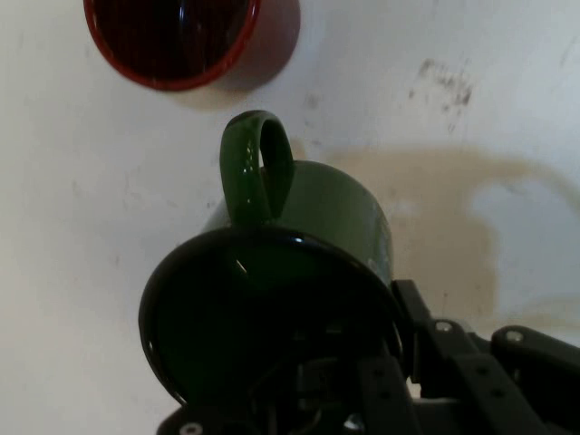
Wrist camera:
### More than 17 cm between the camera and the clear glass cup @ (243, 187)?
Not in this picture.

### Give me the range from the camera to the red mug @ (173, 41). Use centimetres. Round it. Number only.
35

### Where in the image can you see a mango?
No mango in this image.

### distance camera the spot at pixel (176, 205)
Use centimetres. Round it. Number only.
38

